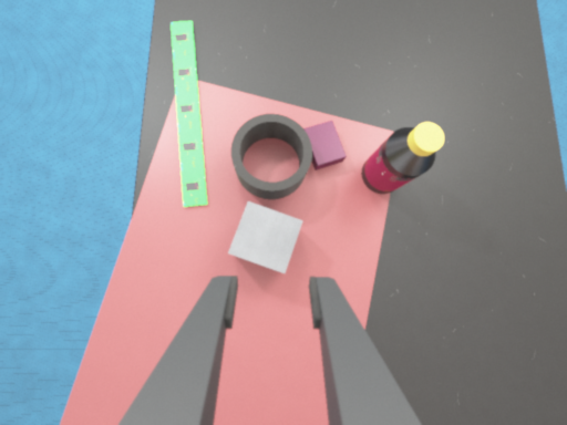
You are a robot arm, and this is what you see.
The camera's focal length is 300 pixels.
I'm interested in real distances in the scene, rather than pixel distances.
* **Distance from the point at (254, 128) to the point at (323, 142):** 0.093 meters
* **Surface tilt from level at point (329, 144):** 0 degrees
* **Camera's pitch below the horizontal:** 79 degrees
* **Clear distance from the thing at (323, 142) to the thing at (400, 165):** 0.028 meters
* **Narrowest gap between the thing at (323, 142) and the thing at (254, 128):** 0.005 meters
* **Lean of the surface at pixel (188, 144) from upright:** 90 degrees
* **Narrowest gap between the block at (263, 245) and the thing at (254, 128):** 0.019 meters
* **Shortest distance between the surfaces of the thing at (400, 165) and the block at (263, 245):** 0.109 meters
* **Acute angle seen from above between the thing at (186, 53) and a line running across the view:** 83 degrees
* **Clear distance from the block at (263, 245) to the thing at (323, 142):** 0.080 meters
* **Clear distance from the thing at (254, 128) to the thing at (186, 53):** 0.040 meters
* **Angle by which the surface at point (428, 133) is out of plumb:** 90 degrees
